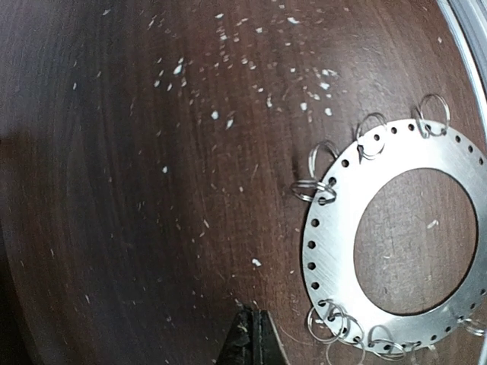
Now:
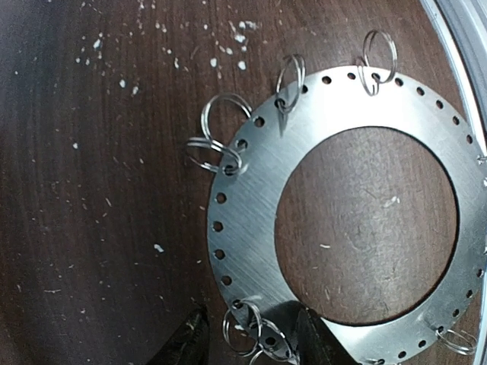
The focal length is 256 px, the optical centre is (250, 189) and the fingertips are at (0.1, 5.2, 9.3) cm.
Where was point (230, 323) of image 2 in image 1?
[313, 318]
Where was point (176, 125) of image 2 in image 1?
[274, 160]
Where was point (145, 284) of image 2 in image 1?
[241, 292]
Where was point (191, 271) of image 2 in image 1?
[284, 280]
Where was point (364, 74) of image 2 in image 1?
[420, 124]
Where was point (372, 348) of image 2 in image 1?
[413, 332]
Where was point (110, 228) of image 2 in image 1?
[208, 246]
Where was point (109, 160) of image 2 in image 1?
[207, 186]
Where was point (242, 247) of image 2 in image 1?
[329, 260]
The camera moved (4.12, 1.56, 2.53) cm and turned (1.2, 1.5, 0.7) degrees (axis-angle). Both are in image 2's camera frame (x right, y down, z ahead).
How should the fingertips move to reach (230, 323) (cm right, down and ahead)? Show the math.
Match in image 1: (313, 318)
Lens distortion: too large to triangulate
Estimated depth ~ 10.3 cm
Right of the camera ~ -0.9 cm
Down from the camera ~ 5.9 cm
Offset = (right, down, depth) - fingertips = (-0.9, 5.9, 10.3) - (0.1, 5.2, 9.3) = (-1.0, 0.7, 1.0) cm
Between the fingers? maybe
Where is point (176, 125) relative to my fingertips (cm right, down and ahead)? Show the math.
Match in image 1: (274, 160)
Lens distortion: small
Without the rotation = (274, 160) rotated by (-1.2, -1.5, -0.7) degrees = (267, 165)
Disparity in x = 267 - 176 = 91 px
Pixels from centre = 267 - 250 = 17 px
Depth = (focal length * move right - pixels from centre * move ahead) / disparity = (256 * 4.12 - 17 * 2.53) / 91 = (1054.72 - 43.01) / 91 = 1011.71 / 91 = 11.1 cm
Right of the camera ~ -3.4 cm
Down from the camera ~ -3.0 cm
Offset = (right, down, depth) - fingertips = (-3.4, -3.0, 11.1) - (0.1, 5.2, 9.3) = (-3.5, -8.2, 1.8) cm
Between the fingers? no
